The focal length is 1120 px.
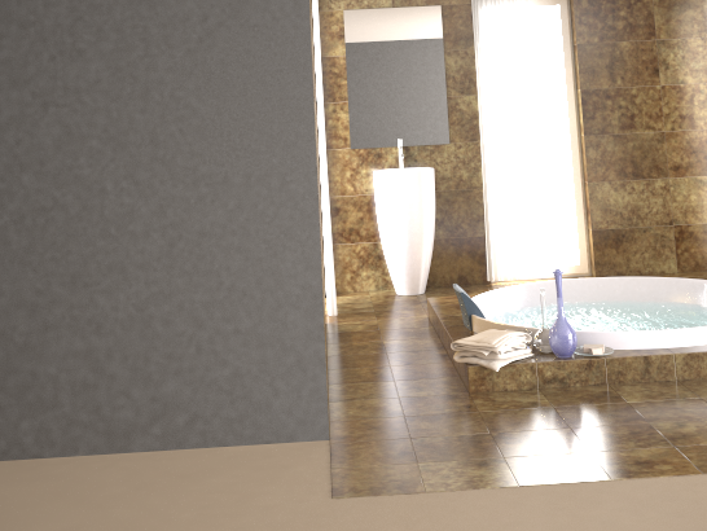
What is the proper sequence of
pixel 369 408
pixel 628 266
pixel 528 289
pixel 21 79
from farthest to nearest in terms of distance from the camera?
pixel 628 266, pixel 528 289, pixel 369 408, pixel 21 79

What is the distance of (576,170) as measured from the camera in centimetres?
890

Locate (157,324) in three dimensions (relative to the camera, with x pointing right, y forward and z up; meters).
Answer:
(-0.83, 4.99, -0.23)

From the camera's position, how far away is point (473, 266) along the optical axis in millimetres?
8867

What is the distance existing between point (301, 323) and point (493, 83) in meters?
4.22

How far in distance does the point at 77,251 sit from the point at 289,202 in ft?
3.03

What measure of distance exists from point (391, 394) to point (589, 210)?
11.9 ft

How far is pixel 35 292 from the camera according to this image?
496 cm

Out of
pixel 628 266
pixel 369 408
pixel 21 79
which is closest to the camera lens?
pixel 21 79

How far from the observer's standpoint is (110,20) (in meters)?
4.81

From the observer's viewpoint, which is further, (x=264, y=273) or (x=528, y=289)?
(x=528, y=289)

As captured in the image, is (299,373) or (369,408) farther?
(369,408)

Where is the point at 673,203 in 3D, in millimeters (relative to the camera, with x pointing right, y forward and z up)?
(2476, 8860, 470)

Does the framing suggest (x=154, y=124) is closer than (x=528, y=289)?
Yes

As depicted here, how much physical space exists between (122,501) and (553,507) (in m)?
1.54

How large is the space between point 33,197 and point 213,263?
821 mm

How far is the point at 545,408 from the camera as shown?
17.6 ft

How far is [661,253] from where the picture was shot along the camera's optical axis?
890cm

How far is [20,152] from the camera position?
4876mm

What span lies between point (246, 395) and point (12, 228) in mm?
1218

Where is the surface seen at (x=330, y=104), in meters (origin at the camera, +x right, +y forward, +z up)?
(-0.18, 8.67, 1.21)

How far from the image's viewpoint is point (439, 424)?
5212 mm

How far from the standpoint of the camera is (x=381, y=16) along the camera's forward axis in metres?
8.59
